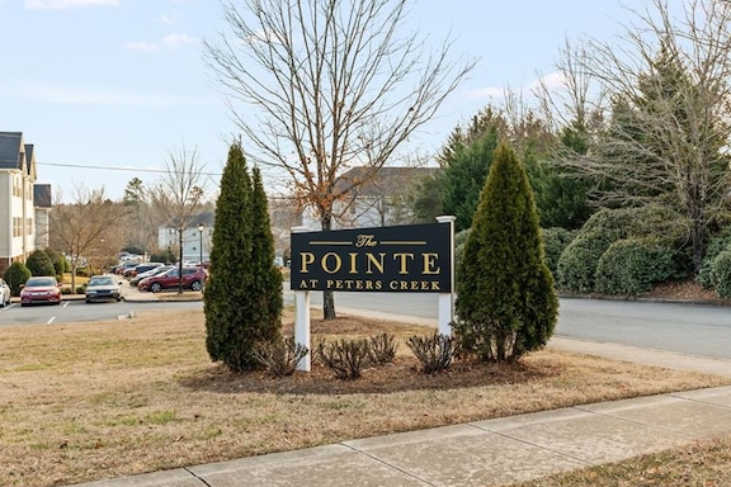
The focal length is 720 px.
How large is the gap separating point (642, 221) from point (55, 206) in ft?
139

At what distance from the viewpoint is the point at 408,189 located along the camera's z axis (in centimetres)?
4788

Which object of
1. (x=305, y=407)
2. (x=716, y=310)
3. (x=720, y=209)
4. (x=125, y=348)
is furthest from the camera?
(x=720, y=209)

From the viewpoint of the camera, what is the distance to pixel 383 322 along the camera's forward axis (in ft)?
54.5

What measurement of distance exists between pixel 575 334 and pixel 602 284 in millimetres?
11154

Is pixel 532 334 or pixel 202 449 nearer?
pixel 202 449

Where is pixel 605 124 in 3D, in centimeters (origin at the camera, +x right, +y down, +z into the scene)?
(864, -426, 2561)

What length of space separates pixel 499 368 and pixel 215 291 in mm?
3508

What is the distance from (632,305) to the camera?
71.3ft

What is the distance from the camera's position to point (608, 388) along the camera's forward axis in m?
7.48

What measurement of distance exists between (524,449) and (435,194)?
3775 cm

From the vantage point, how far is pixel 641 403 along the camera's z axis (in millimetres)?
6868

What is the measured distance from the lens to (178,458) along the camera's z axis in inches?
198

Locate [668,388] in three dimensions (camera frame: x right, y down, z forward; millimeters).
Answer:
(3209, 1541, 7576)

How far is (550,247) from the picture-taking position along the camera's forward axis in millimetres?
28242

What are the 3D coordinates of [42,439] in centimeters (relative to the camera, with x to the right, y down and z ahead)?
(-255, 155, 572)

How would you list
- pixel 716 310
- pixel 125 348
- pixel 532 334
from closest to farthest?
pixel 532 334
pixel 125 348
pixel 716 310

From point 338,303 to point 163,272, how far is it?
1956cm

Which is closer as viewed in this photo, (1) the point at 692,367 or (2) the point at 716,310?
(1) the point at 692,367

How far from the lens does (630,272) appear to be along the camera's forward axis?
2354 cm

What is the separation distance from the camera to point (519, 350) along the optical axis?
28.0 ft

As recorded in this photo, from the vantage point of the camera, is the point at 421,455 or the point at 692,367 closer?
the point at 421,455

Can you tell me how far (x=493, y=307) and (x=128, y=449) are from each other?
4.57m
